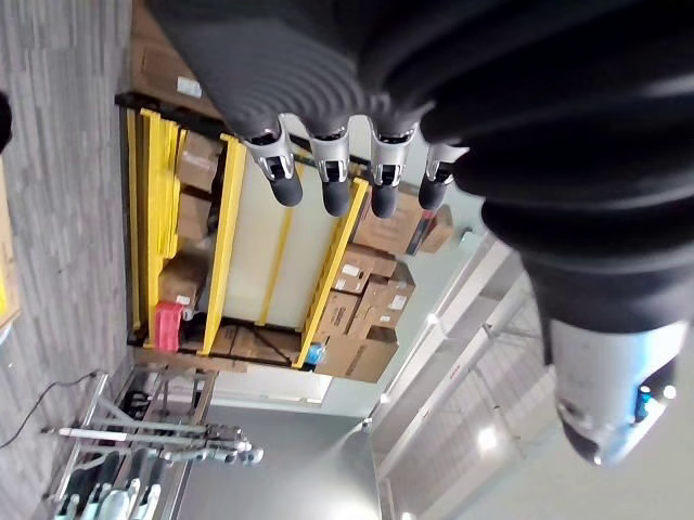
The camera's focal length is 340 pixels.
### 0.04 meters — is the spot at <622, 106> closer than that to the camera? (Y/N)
N

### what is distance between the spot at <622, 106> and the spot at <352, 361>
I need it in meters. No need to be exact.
2.8 meters

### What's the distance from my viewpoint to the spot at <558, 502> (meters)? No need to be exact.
2.3 meters

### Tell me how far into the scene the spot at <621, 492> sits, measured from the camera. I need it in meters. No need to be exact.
2.0 meters

